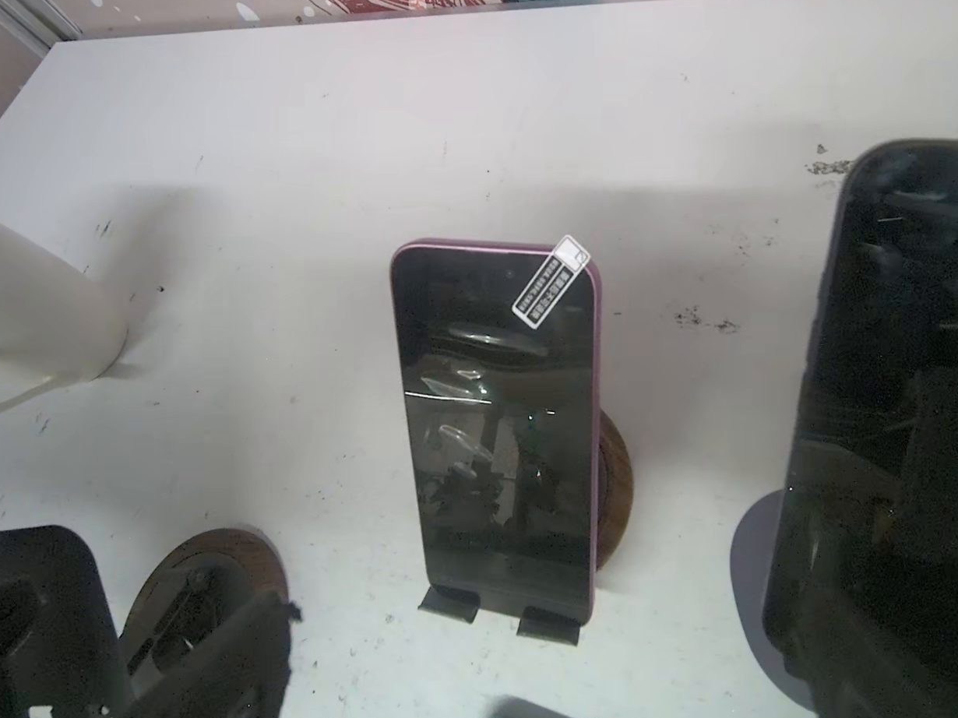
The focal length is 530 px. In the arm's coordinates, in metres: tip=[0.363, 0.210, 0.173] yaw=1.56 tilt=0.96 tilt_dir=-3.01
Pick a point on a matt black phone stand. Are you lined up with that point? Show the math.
Matt black phone stand: at (546, 621)
Going straight down, the gripper lands at: (622, 611)
Gap right in the picture ≈ -0.028 m
Gap up in the picture ≈ -0.003 m
Picture right, in the arm's axes = (cos(yaw), sin(yaw)) = (cos(1.56), sin(1.56)) = (0.011, 1.000)
Picture up, in the arm's axes = (-sin(yaw), cos(yaw)) = (-1.000, 0.011)
Move = gap right * picture right + gap up * picture up = -0.028 * (0.011, 1.000) + (-0.003) * (-1.000, 0.011) = (0.003, -0.028) m
Target = tip + move = (0.363, 0.210) + (0.003, -0.028) = (0.366, 0.182) m
Length of the move = sqrt(0.003^2 + (-0.028)^2) = 0.028 m
Lined up (within 0.02 m)? 0.028 >= 0.02, so no
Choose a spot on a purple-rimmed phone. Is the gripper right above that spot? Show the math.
Purple-rimmed phone: at (501, 415)
Going straight down, the gripper lands at: (622, 611)
Gap right in the picture ≈ -0.030 m
Gap up in the picture ≈ 0.057 m
Picture right, in the arm's axes = (cos(yaw), sin(yaw)) = (cos(1.56), sin(1.56)) = (0.011, 1.000)
Picture up, in the arm's axes = (-sin(yaw), cos(yaw)) = (-1.000, 0.011)
Move = gap right * picture right + gap up * picture up = -0.030 * (0.011, 1.000) + 0.057 * (-1.000, 0.011) = (-0.057, -0.029) m
Target = tip + move = (0.363, 0.210) + (-0.057, -0.029) = (0.306, 0.181) m
Length of the move = sqrt((-0.057)^2 + (-0.029)^2) = 0.064 m
Lined up (within 0.02 m)? 0.064 >= 0.02, so no
